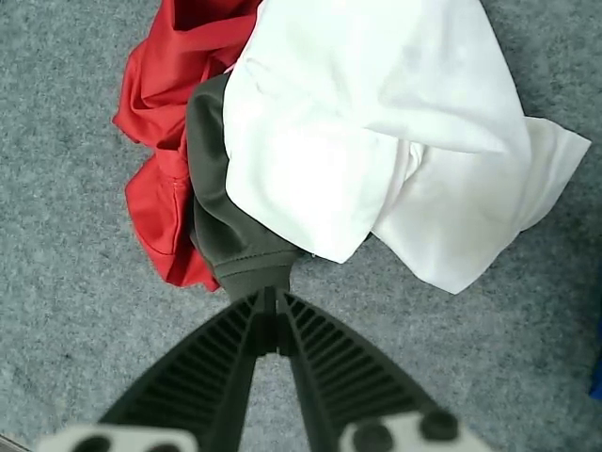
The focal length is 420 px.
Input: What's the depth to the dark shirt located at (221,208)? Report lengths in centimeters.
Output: I'd estimate 22.9 cm.
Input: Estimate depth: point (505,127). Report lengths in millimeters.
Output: Roughly 191 mm from the viewpoint.
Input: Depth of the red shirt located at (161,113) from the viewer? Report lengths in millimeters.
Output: Maybe 263 mm.
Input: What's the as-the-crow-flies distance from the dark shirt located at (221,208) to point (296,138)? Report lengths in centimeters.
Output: Best guess: 6.0 cm.
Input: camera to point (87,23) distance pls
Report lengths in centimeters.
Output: Maybe 32.3 cm.
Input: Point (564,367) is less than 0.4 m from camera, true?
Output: Yes
